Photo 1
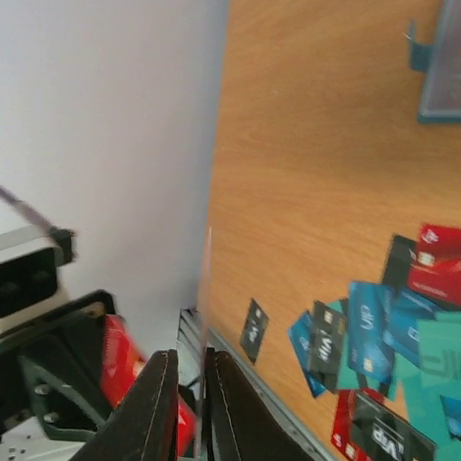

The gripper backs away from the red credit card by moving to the left.
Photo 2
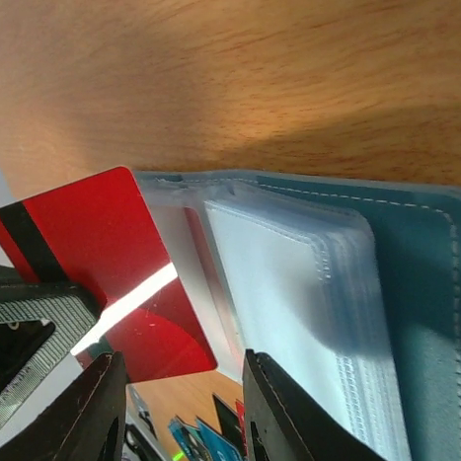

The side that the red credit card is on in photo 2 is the left.
